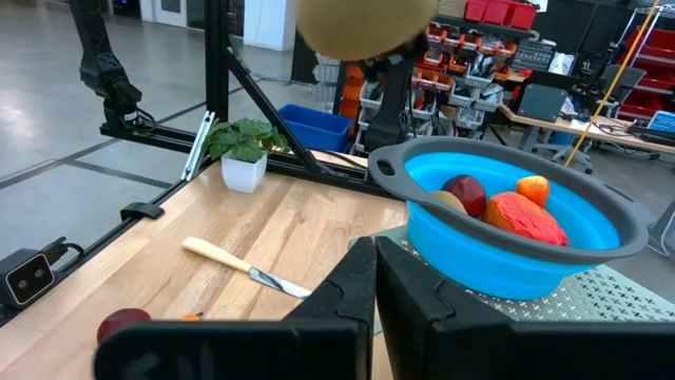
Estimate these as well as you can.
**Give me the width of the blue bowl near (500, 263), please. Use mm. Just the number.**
160

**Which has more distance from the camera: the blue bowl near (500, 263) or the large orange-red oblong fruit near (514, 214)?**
large orange-red oblong fruit

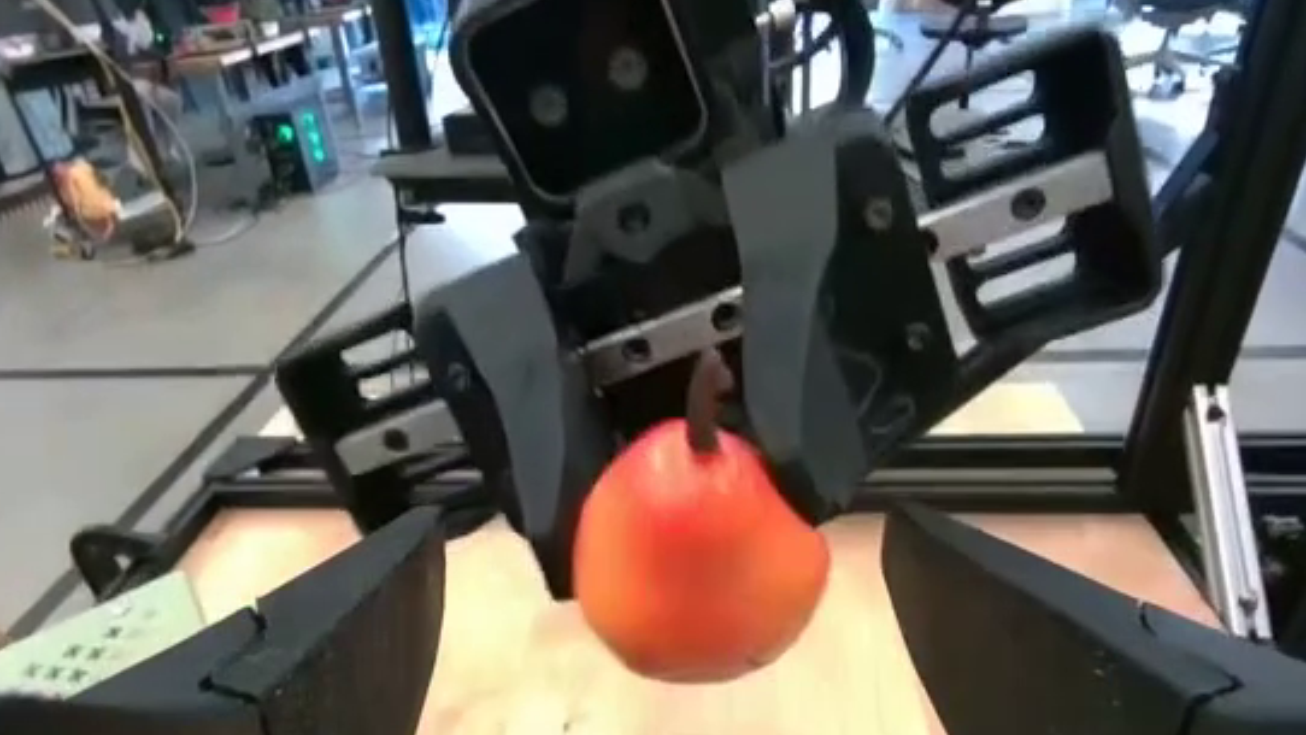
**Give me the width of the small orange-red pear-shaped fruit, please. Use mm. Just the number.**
28

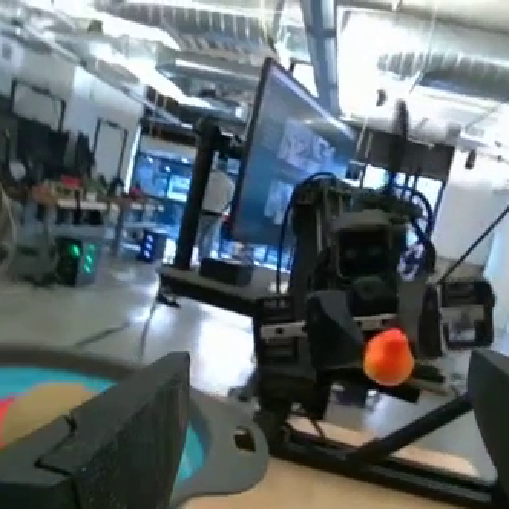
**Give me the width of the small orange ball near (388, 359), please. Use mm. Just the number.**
29

